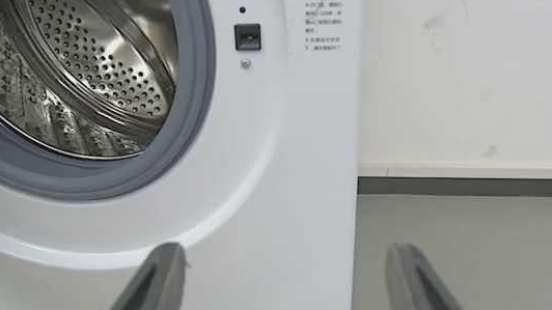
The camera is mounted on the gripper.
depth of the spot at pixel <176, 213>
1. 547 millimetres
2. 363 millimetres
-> 1. 547 millimetres
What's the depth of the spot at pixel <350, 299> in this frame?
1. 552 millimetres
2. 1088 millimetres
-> 1. 552 millimetres
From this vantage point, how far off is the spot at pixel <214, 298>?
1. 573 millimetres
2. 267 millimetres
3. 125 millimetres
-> 1. 573 millimetres
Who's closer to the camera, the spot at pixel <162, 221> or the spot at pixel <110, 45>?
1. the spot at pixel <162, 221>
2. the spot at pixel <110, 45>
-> 1. the spot at pixel <162, 221>
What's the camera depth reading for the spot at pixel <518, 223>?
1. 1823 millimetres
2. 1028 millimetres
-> 2. 1028 millimetres
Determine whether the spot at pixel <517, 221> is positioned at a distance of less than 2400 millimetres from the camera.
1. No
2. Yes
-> 2. Yes
